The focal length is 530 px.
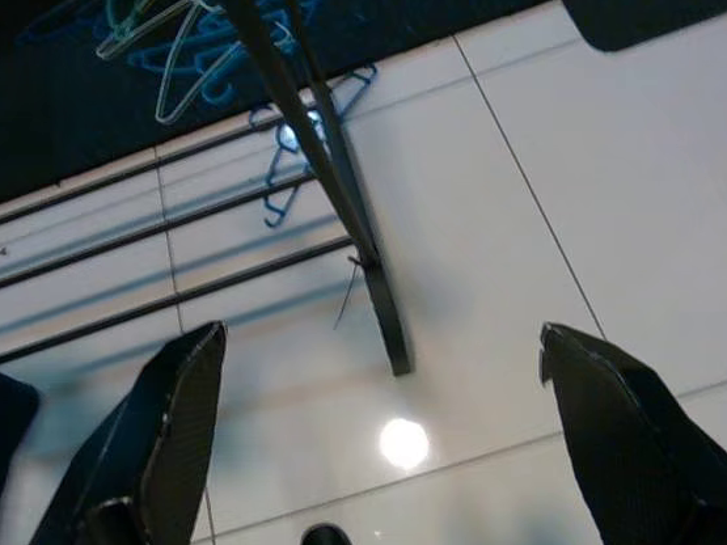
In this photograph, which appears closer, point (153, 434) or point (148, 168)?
point (153, 434)

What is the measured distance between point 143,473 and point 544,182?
74.6 centimetres

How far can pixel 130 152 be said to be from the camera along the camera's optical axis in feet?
2.870

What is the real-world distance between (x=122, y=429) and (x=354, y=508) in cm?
60.0

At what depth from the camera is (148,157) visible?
871 millimetres

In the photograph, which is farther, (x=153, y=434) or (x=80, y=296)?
(x=80, y=296)

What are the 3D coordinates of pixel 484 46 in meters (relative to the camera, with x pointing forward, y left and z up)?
(0.847, -0.191, 0.358)

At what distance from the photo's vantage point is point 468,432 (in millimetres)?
627

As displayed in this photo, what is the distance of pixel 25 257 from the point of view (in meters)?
0.834

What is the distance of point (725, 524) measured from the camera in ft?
0.222

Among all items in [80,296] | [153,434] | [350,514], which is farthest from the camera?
[80,296]

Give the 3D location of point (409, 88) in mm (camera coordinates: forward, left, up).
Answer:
(841, -72, 291)

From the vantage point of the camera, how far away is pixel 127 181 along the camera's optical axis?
86.1 centimetres

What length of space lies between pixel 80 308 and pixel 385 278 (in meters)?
0.467

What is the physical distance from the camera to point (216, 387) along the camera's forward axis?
102mm

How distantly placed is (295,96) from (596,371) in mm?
375

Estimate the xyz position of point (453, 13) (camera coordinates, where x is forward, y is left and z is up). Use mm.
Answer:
(871, -147, 423)

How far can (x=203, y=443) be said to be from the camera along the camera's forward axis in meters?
0.090

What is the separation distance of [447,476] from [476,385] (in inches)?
4.32

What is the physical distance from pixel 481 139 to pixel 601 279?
0.267 m

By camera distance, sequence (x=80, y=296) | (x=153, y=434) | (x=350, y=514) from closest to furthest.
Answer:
(x=153, y=434), (x=350, y=514), (x=80, y=296)

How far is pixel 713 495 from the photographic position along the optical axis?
6.8 centimetres
